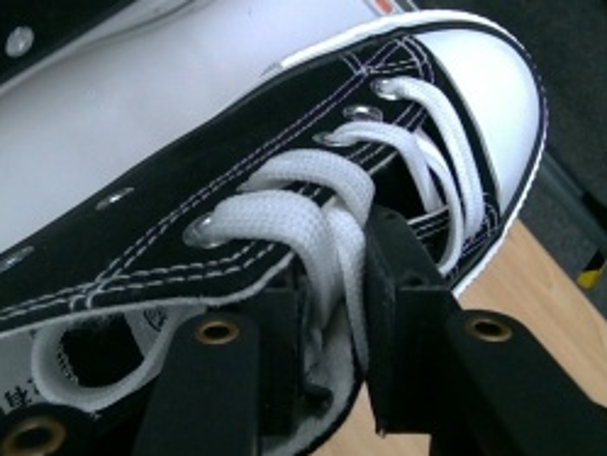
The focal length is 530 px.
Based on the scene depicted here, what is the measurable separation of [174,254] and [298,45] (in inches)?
5.94

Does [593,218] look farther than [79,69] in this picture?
Yes

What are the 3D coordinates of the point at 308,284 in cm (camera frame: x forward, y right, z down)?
(9.1, 0.1, 0.9)

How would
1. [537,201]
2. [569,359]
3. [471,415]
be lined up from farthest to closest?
[537,201] → [569,359] → [471,415]

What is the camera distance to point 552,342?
0.446m

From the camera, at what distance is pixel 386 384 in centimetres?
8.3

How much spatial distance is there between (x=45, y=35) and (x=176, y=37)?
0.051 m

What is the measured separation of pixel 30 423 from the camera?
2.35 inches

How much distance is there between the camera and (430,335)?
79mm

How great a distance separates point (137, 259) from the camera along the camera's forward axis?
8.6 centimetres

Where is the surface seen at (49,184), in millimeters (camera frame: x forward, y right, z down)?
(179, -88, -15)

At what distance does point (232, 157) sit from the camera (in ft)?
0.348

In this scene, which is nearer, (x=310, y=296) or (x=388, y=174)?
(x=310, y=296)

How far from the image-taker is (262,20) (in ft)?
0.686

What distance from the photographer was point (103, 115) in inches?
7.36

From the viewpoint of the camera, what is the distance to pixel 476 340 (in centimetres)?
7.1

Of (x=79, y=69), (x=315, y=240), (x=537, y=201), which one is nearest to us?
(x=315, y=240)

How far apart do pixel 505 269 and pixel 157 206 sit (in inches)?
15.81

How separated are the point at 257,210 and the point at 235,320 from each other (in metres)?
0.022

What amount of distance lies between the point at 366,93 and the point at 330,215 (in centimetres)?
5.1

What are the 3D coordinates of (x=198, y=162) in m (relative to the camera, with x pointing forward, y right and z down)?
(0.106, -0.021, -0.013)

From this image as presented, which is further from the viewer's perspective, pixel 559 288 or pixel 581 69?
pixel 581 69
